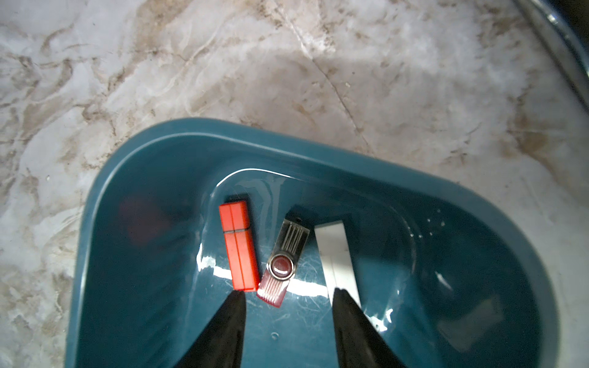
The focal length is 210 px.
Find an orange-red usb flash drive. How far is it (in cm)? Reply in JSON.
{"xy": [234, 211], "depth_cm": 12.9}
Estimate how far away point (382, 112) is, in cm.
12.1
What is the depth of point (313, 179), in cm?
12.6
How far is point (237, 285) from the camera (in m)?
0.13
